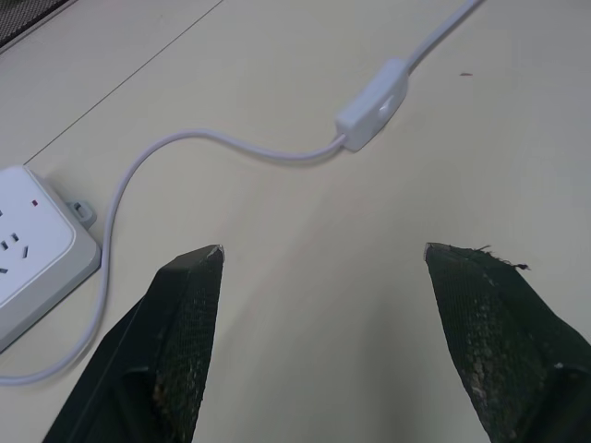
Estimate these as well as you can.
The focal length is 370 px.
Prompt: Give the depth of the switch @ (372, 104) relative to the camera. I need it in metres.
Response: 0.203 metres

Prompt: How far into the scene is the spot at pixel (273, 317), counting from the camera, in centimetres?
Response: 17.1 centimetres

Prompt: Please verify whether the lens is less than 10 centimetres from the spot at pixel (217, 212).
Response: No

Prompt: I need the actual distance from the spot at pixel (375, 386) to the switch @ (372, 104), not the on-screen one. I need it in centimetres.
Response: 14.5 centimetres

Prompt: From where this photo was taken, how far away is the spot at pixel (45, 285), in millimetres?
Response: 195 millimetres

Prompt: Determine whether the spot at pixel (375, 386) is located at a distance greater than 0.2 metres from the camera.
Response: No

